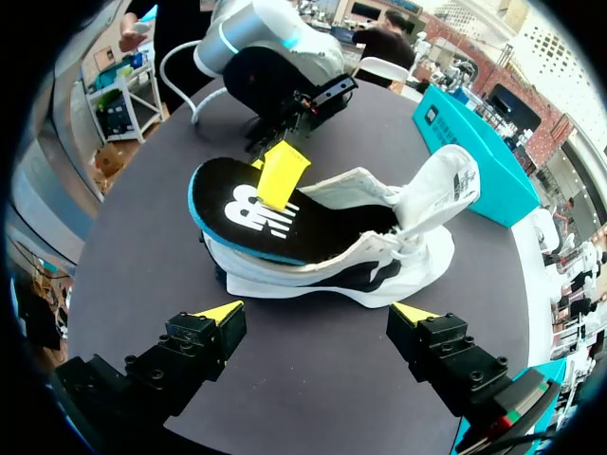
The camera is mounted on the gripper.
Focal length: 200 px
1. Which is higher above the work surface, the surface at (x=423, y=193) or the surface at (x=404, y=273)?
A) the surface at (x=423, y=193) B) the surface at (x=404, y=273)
A
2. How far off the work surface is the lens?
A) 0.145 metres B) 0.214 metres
B
